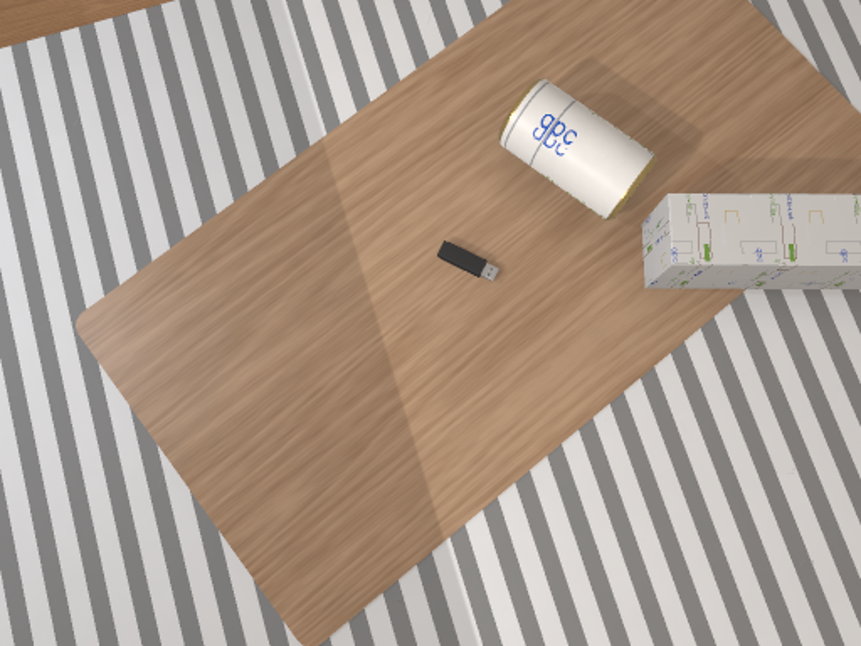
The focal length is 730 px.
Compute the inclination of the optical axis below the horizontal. 79 degrees
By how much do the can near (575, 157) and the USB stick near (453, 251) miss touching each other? 8.7 centimeters
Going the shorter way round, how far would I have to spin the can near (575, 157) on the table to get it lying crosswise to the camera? 38 degrees
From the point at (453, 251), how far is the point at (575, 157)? 12.8 centimeters
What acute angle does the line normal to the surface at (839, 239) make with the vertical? 0 degrees
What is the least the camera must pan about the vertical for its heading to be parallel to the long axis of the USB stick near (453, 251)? 62 degrees
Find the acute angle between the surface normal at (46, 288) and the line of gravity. 0 degrees
